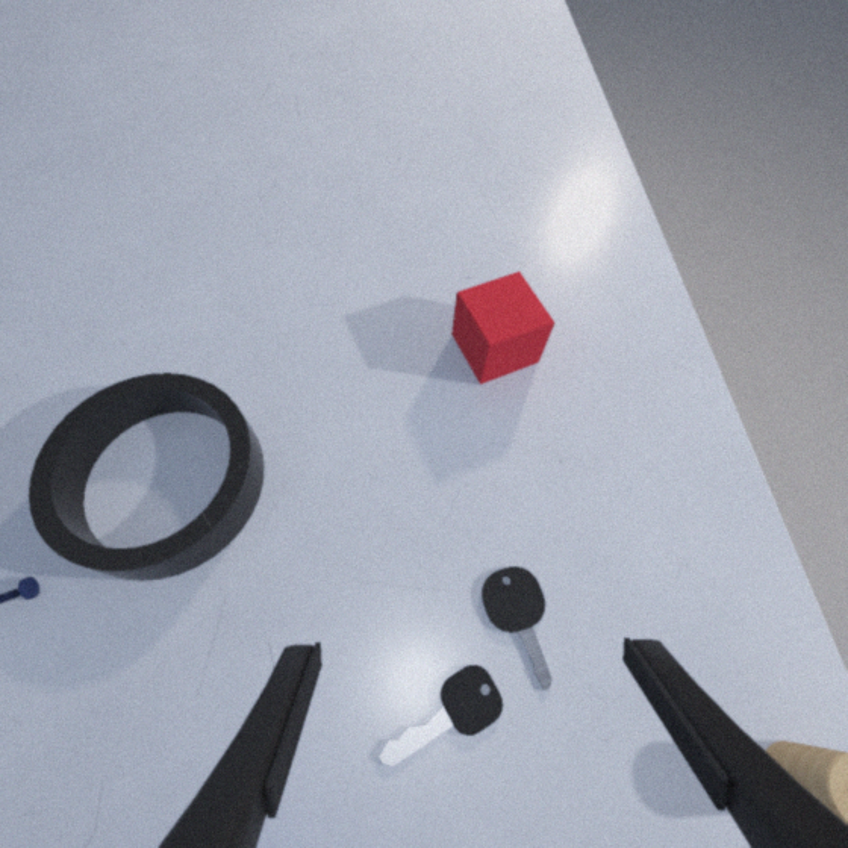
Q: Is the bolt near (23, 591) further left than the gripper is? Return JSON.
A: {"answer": true}
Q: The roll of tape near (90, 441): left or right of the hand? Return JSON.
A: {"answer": "left"}
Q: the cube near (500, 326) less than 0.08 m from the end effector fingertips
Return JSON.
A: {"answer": false}
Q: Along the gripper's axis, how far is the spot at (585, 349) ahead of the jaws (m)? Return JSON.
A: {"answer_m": 0.190}
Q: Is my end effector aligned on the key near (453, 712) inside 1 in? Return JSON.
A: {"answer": false}
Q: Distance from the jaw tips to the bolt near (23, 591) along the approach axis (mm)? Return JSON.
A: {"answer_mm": 101}
